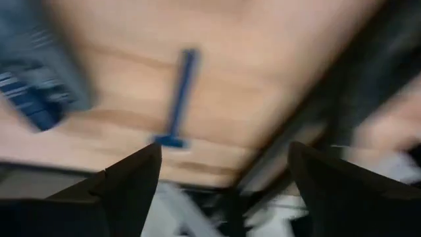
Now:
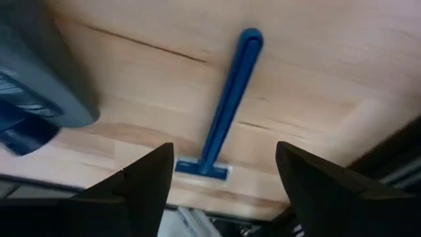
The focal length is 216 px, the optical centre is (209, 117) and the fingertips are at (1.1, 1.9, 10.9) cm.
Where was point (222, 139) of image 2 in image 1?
[181, 116]
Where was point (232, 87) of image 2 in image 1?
[185, 85]
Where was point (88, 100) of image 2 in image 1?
[91, 92]
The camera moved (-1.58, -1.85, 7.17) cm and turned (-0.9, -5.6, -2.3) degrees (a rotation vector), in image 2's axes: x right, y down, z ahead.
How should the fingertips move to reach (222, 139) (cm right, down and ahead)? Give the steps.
In image 1: (181, 116)
Lens distortion: small
Corrected for the turn = (181, 116) rotated by (0.9, 5.6, 2.3) degrees = (202, 112)
Parallax in y = 112 − 139 = -27 px
Pixels from centre = 112 − 117 = -5 px
Depth = (focal length × move down − pixels from centre × move ahead) ÷ parallax = (216 × (-1.85) − (-5) × 7.17) ÷ (-27) = (-399.6 − (-35.85)) ÷ (-27) = -363.75 ÷ (-27) = 13.5 cm
Right of the camera = (x − centre x) × depth ÷ focal length = (222 − 209) × 13.5 ÷ 216 = 0.8 cm
Down from the camera = (y − centre y) × depth ÷ focal length = (139 − 117) × 13.5 ÷ 216 = 1.4 cm
From the fingertips = (right, down, depth) − fingertips = (0.8, 1.4, 13.5) − (1.1, 1.9, 10.9) = (-0.3, -0.5, 2.6) cm
Would the fingertips close on that exact spot? no
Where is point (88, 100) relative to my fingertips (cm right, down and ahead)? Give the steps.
In image 1: (91, 92)
Lens distortion: small
Corrected for the turn = (91, 92) rotated by (0.9, 5.6, 2.3) degrees = (118, 86)
Parallax in x = 118 − 88 = 30 px
Pixels from centre = 118 − 209 = -91 px
Depth = (focal length × move right − pixels from centre × move ahead) ÷ parallax = (216 × (-1.58) − (-91) × 7.17) ÷ 30 = (-341.28 − (-652.47)) ÷ 30 = 311.19 ÷ 30 = 10.4 cm
Right of the camera = (x − centre x) × depth ÷ focal length = (88 − 209) × 10.4 ÷ 216 = -5.8 cm
Down from the camera = (y − centre y) × depth ÷ focal length = (100 − 117) × 10.4 ÷ 216 = -0.8 cm
From the fingertips = (right, down, depth) − fingertips = (-5.8, -0.8, 10.4) − (1.1, 1.9, 10.9) = (-6.9, -2.7, -0.5) cm
Would the fingertips close on that exact spot? no
